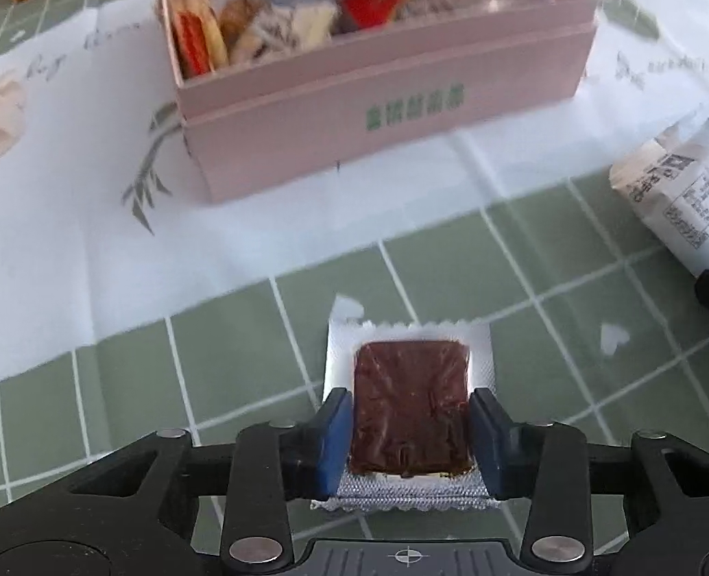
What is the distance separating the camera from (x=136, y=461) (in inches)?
3.33

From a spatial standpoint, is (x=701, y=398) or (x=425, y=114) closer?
(x=701, y=398)

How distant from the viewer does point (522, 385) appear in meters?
0.18

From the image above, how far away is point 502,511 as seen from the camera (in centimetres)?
15.0

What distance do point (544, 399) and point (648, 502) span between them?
0.351ft

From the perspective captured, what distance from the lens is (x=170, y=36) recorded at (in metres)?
0.18

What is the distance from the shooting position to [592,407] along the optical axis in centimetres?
16.9

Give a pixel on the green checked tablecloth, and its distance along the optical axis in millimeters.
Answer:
(609,265), 198 millimeters

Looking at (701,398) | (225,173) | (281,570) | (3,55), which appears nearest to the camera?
(281,570)

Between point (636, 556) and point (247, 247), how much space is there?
0.18 m

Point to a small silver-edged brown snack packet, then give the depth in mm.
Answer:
[409,406], 143 mm

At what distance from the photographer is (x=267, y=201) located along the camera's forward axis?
0.730 feet

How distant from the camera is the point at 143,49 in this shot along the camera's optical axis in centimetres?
29.3

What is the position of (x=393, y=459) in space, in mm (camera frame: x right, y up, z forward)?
(10, -48, 137)

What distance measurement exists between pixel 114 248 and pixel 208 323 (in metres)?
0.07

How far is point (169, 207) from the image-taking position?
0.22m

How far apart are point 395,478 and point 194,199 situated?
0.504ft

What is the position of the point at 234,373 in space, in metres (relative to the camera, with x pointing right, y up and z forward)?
(-0.045, -0.031, 0.185)

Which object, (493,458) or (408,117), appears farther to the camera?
(408,117)
